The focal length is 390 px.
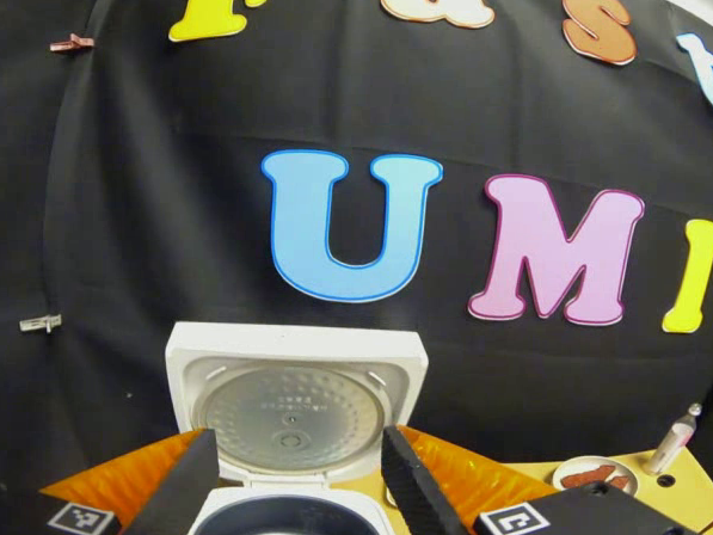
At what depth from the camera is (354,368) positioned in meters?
0.32

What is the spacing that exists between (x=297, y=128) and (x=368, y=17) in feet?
1.07

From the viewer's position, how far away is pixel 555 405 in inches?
27.36

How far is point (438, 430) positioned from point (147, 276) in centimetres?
70.4

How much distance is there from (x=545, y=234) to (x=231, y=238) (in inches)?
23.54

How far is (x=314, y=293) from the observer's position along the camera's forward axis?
0.70 meters

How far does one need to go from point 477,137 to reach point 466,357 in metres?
0.46

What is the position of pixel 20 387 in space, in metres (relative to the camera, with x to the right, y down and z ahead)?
(-0.716, 0.313, 0.553)

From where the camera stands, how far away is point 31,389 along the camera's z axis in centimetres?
58.4

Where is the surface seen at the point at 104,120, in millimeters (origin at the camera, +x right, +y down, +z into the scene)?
(-543, -375, 648)

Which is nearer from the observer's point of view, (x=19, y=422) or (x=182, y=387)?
(x=182, y=387)

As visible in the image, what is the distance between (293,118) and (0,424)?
3.188 feet

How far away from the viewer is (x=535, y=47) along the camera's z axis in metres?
0.60

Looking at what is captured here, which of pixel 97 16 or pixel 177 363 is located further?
pixel 97 16

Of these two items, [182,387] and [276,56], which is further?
[276,56]

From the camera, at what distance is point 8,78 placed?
0.44 meters

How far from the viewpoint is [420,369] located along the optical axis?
0.33 meters

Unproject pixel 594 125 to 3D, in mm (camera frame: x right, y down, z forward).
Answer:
(489, -308, 606)

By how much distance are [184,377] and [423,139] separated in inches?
22.98

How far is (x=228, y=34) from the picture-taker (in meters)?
0.64

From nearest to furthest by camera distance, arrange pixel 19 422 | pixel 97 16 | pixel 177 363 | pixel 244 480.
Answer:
pixel 177 363 < pixel 244 480 < pixel 19 422 < pixel 97 16

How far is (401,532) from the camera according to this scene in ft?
1.52

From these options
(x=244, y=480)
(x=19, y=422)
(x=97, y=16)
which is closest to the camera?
(x=244, y=480)
